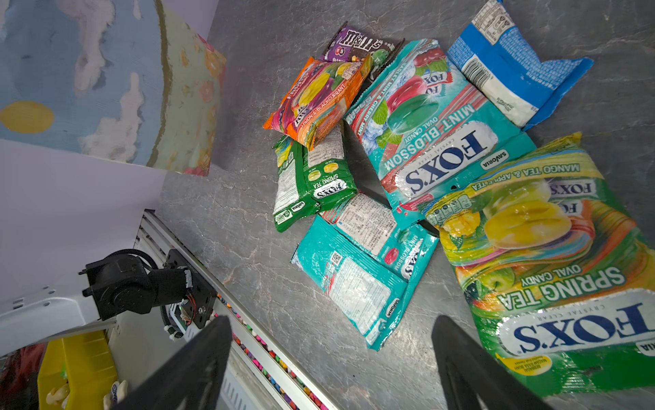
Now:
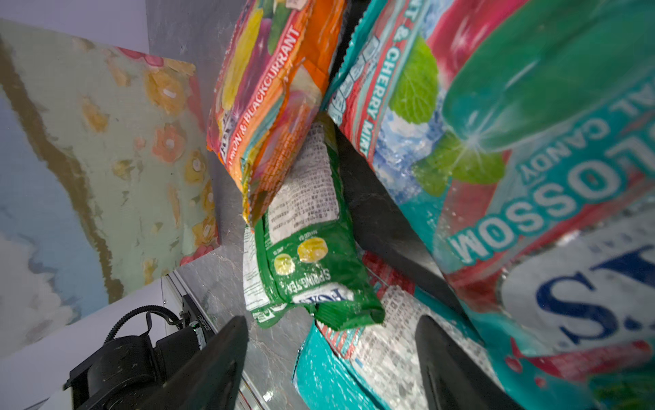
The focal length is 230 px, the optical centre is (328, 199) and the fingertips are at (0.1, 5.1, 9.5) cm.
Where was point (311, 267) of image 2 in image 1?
[329, 174]
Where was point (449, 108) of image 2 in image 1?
[389, 121]
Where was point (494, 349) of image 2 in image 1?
[394, 207]
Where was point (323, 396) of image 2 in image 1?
[315, 249]
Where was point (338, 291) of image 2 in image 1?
[339, 184]
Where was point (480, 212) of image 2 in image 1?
[393, 153]
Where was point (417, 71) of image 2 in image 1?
[382, 109]
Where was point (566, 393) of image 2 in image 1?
[412, 215]
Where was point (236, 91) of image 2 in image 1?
[311, 99]
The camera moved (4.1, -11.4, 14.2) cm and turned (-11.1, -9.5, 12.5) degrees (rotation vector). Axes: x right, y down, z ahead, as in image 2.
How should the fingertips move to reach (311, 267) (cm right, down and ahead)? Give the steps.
In image 1: (329, 174)
Lens distortion: small
Without the rotation = (329, 174) rotated by (11.1, 9.5, -12.5) degrees = (357, 123)
Disparity in y = 123 − 267 = -144 px
Pixels from centre = 123 − 199 = -76 px
Depth = (focal length × move down − pixels from centre × move ahead) / disparity = (230 × (-11.4) − (-76) × 14.2) / (-144) = (-2622 − (-1079.2)) / (-144) = -1542.8 / (-144) = 10.7 cm
Right of the camera ≈ -0.8 cm
Down from the camera ≈ 3.0 cm
From the fingertips = (right, down, depth) − fingertips = (-0.8, 3.0, 10.7) − (0.1, 5.1, 9.5) = (-0.9, -2.1, 1.2) cm
Between the fingers? no
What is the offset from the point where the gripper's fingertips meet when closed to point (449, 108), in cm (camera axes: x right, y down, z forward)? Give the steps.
In image 1: (389, 121)
Lens distortion: small, but non-square pixels can throw off triangulation
Depth by eye ≈ 7.7 cm
Right of the camera ≈ 4.1 cm
Down from the camera ≈ -2.8 cm
From the fingertips = (right, down, depth) − fingertips = (4.1, -2.8, 7.7) − (0.1, 5.1, 9.5) = (4.0, -7.9, -1.8) cm
Between the fingers? no
